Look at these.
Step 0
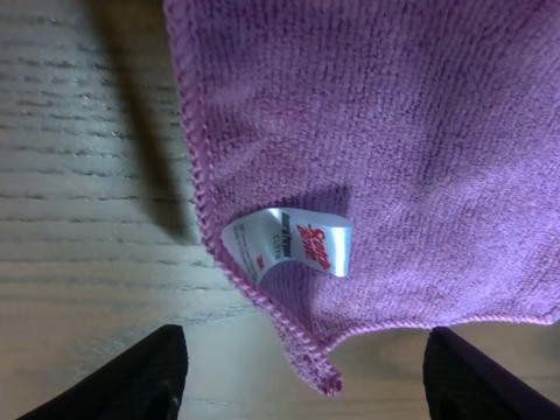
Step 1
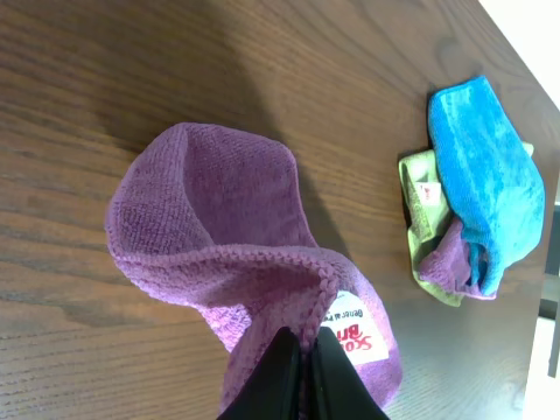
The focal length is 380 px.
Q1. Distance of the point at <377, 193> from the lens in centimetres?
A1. 33.2 cm

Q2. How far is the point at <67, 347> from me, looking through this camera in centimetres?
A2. 18.3 cm

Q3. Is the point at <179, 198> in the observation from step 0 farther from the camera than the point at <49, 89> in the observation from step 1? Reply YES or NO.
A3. NO

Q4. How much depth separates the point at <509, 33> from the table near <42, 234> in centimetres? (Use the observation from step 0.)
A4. 2.3 cm

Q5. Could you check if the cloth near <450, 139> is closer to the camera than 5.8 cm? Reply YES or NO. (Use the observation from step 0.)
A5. NO

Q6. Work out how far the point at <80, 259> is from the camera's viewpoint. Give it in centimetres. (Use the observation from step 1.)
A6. 18.3 cm

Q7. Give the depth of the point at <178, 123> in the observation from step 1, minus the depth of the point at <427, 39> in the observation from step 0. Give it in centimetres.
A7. 11.9 cm

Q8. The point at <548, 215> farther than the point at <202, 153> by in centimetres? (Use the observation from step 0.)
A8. 2.7 cm

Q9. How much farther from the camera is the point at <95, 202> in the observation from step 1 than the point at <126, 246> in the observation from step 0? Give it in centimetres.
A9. 7.6 cm

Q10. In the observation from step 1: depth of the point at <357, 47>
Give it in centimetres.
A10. 29.4 cm

